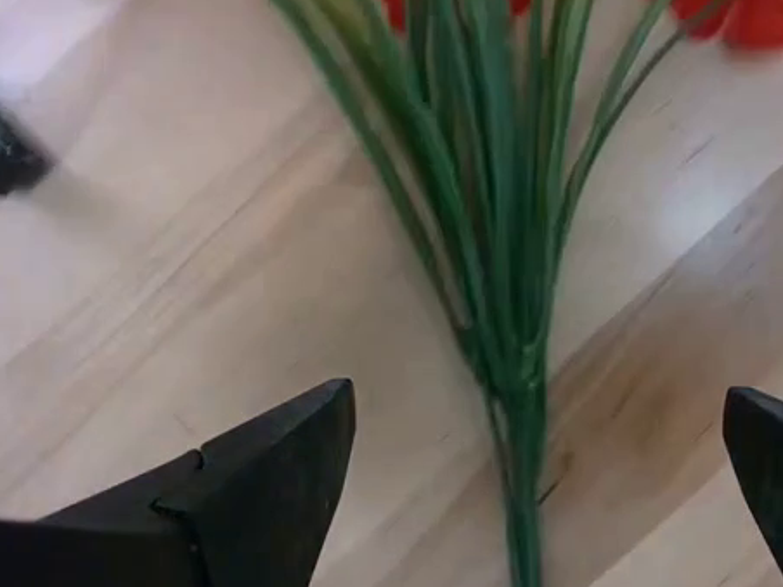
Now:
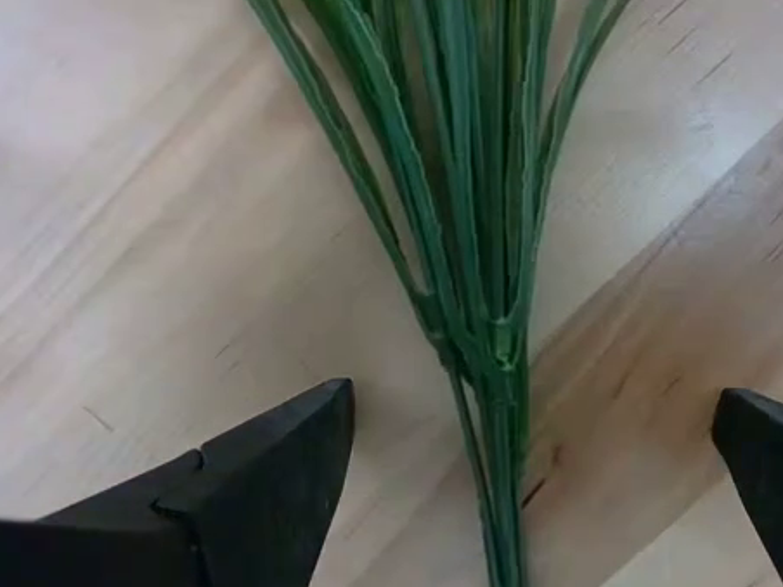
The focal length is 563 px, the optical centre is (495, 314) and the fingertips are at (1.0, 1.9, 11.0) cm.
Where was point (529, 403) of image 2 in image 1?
[546, 417]
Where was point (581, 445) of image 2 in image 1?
[587, 454]
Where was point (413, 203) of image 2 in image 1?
[458, 249]
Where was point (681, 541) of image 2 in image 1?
[671, 536]
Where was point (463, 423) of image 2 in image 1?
[491, 432]
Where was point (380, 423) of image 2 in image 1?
[419, 432]
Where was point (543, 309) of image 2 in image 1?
[558, 340]
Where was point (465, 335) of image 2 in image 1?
[497, 359]
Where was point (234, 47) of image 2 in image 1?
[315, 124]
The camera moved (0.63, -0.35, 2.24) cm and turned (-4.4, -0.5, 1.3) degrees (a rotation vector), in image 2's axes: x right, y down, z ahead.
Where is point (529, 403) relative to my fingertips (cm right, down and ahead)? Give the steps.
Same point in image 1: (546, 417)
Lens distortion: small
Corrected for the turn = (546, 417) rotated by (4.4, 0.5, -1.3) degrees = (552, 372)
Shift in y = 372 - 403 = -31 px
Pixels from centre = 372 - 314 = 58 px
Depth = (focal length · move down - pixels from centre · move ahead) / shift = (563 · (-0.35) - 58 · 2.24) / (-31) = (-197.05 - 129.92) / (-31) = -326.97 / (-31) = 10.5 cm
Right of the camera = (x - centre x) · depth / focal length = (529 - 495) · 10.5 / 563 = 0.6 cm
Down from the camera = (y - centre y) · depth / focal length = (403 - 314) · 10.5 / 563 = 1.7 cm
Offset = (right, down, depth) - fingertips = (0.6, 1.7, 10.5) - (1.0, 1.9, 11.0) = (-0.4, -0.2, -0.5) cm
Between the fingers? yes
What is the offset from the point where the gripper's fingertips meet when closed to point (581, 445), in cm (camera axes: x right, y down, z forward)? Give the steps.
Same point in image 1: (587, 454)
Lens distortion: small
Corrected for the turn = (587, 454) rotated by (4.4, 0.5, -1.3) degrees = (593, 407)
Shift in y = 407 - 445 = -38 px
Pixels from centre = 407 - 314 = 93 px
Depth = (focal length · move down - pixels from centre · move ahead) / shift = (563 · (-0.35) - 93 · 2.24) / (-38) = (-197.05 - 208.32) / (-38) = -405.37 / (-38) = 10.7 cm
Right of the camera = (x - centre x) · depth / focal length = (581 - 495) · 10.7 / 563 = 1.6 cm
Down from the camera = (y - centre y) · depth / focal length = (445 - 314) · 10.7 / 563 = 2.5 cm
Offset = (right, down, depth) - fingertips = (1.6, 2.5, 10.7) - (1.0, 1.9, 11.0) = (0.6, 0.6, -0.3) cm
Between the fingers? yes
